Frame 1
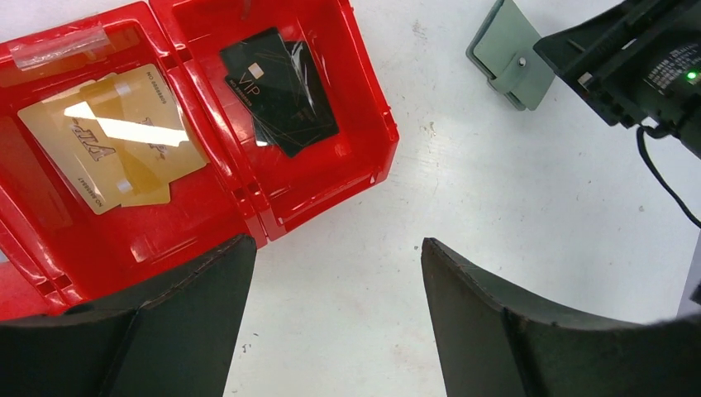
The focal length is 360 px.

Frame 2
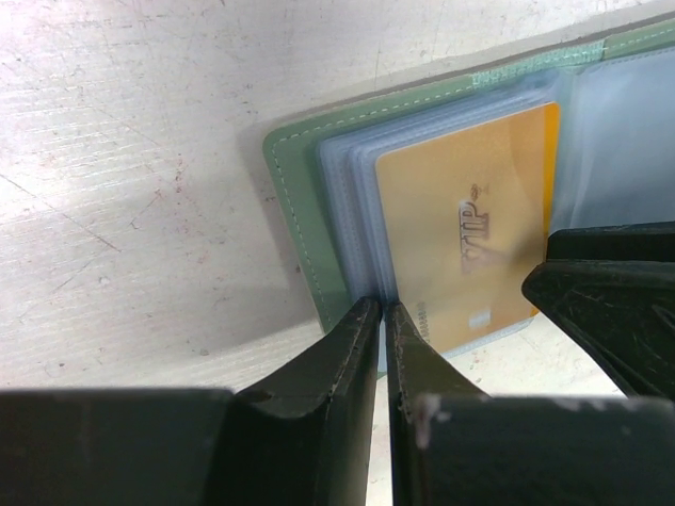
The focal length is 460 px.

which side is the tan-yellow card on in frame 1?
Left.
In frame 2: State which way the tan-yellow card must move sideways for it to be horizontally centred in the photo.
Left.
